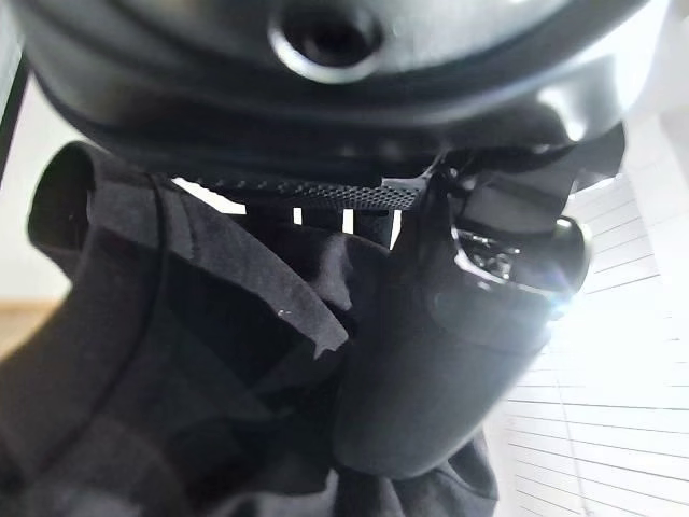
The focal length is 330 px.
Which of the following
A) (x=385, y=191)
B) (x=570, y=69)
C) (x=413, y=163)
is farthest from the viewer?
(x=385, y=191)

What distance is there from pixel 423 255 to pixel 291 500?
88mm

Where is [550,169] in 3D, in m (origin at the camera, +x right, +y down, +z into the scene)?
(0.041, -0.022, 0.070)

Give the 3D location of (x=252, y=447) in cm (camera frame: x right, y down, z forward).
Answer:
(-3.5, 5.7, 10.7)

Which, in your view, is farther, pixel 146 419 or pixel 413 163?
pixel 146 419

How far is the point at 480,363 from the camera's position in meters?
0.084

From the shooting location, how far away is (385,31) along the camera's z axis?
0.049 meters

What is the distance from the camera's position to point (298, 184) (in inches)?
4.11

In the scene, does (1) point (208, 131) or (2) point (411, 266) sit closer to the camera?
(1) point (208, 131)

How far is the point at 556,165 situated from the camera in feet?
0.227

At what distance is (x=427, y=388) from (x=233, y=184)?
0.074m

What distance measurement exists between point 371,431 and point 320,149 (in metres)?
0.088

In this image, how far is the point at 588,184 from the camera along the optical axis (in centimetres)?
7.5

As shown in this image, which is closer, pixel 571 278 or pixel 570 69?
pixel 570 69

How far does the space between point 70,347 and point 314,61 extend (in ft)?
0.350

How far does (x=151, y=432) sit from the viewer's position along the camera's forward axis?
0.099 metres

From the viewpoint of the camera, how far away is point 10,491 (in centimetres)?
6.5

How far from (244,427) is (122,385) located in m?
0.040

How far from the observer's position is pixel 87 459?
0.080 m

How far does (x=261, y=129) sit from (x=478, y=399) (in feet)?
0.282

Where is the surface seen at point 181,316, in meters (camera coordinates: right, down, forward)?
(-0.060, 0.015, 0.110)

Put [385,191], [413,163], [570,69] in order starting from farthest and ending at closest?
1. [385,191]
2. [413,163]
3. [570,69]

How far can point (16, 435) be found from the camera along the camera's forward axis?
71mm
